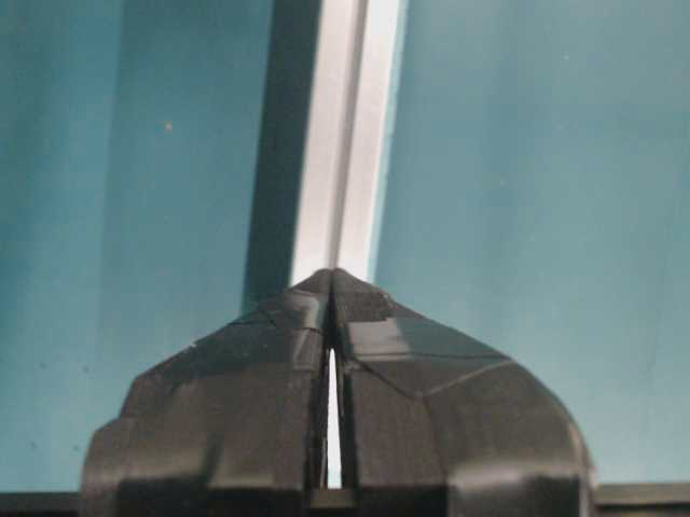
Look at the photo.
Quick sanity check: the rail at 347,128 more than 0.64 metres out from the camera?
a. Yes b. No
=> b
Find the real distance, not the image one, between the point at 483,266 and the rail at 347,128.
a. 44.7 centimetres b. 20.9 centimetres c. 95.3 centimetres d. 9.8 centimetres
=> d
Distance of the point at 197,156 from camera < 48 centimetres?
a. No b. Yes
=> b
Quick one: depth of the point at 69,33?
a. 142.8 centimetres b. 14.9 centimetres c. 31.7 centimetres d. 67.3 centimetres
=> c
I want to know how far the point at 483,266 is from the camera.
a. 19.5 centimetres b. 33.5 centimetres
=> b
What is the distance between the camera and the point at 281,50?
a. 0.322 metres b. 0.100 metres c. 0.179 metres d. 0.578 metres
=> a
